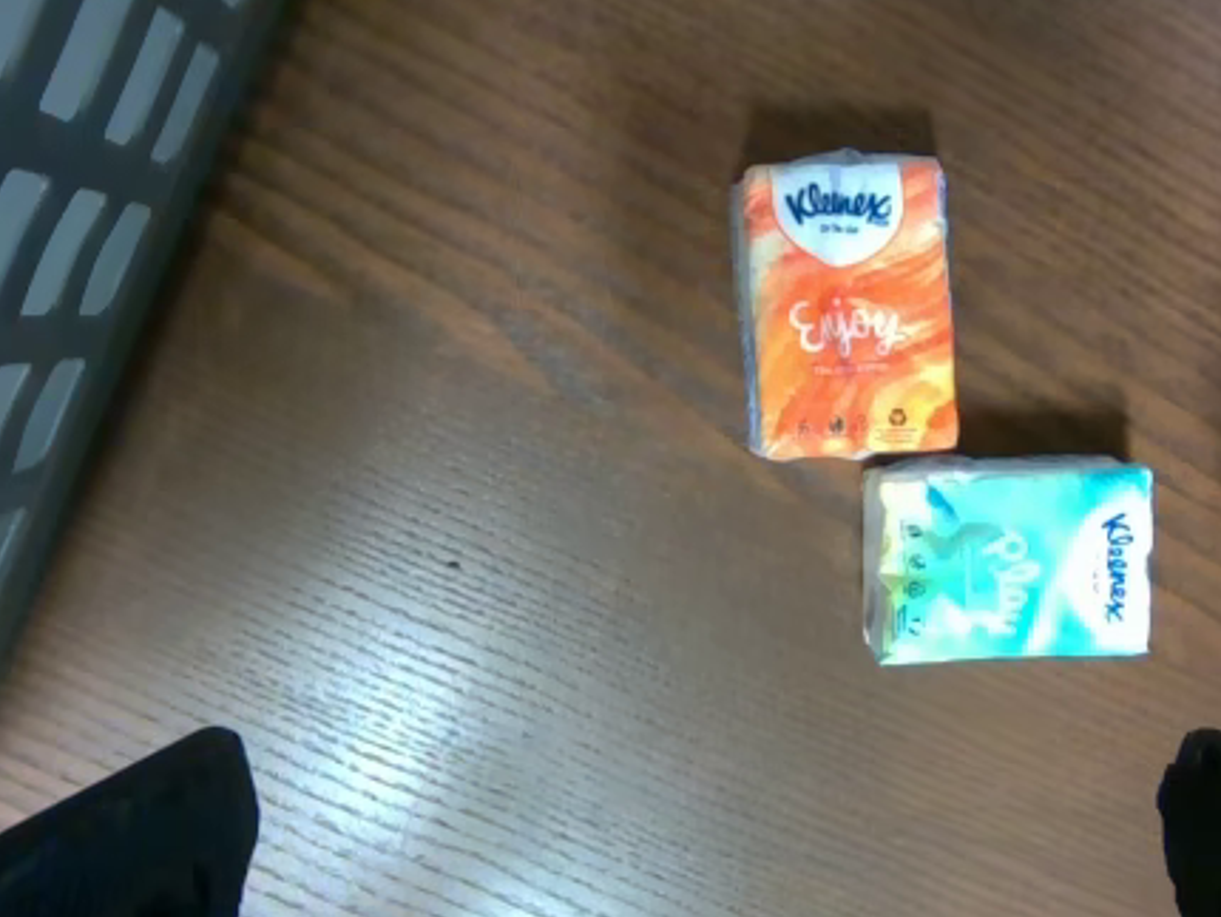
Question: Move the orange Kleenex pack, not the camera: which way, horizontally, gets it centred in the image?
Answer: left

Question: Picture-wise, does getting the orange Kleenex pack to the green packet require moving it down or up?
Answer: down

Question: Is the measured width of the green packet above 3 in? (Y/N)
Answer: N

